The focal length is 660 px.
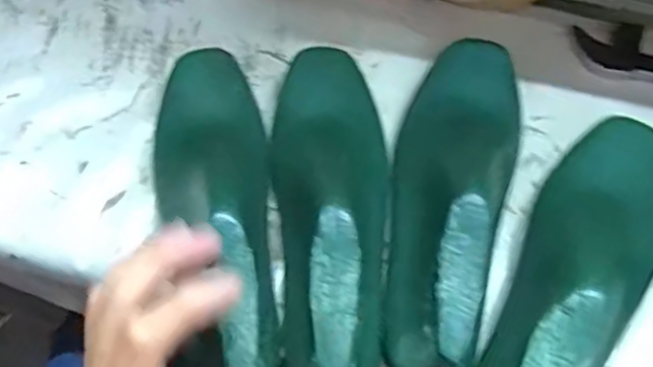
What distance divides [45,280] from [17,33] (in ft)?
0.637

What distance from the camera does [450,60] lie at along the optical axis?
481 mm

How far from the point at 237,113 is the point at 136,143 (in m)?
0.079

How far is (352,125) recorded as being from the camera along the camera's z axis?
43.4 centimetres

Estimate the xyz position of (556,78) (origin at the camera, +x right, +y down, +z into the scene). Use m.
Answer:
(0.163, -0.078, 0.510)

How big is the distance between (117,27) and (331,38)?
16.6 cm

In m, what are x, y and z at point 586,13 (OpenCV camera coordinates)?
(0.192, -0.130, 0.529)

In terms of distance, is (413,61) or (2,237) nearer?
(2,237)

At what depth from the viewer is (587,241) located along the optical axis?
1.293ft

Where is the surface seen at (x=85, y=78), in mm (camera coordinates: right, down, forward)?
(-182, -79, 475)

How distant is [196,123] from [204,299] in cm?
17.3

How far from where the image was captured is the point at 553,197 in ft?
1.488

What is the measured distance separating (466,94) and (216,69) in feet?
0.562

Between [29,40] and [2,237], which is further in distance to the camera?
[29,40]

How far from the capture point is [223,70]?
17.58 inches

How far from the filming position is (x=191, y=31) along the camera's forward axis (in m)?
0.505

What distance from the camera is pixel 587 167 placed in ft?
1.517

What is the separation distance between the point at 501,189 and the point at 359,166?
94mm

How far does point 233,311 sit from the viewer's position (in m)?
0.355

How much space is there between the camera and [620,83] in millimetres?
512
